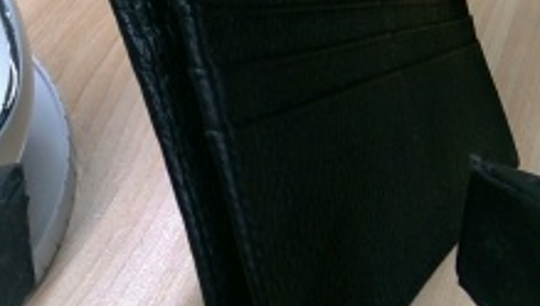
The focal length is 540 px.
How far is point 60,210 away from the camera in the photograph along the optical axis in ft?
0.633

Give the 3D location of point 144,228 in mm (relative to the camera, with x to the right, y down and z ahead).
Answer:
(-50, 30, 206)

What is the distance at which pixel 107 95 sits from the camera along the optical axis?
235 millimetres

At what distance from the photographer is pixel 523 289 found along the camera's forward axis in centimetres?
8.7

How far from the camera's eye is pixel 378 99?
0.151 m

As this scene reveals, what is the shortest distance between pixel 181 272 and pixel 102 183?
0.049 m

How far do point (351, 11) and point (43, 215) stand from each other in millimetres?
128

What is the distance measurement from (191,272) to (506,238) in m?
0.133

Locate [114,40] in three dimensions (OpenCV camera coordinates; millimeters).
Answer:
(-75, -54, 251)

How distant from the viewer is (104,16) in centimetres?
25.8

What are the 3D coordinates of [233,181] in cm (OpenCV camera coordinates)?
(-0.7, 0.5, 10.1)

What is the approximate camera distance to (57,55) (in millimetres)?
242

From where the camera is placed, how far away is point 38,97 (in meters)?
0.212

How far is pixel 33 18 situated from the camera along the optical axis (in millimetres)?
250

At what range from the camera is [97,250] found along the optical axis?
0.651 feet
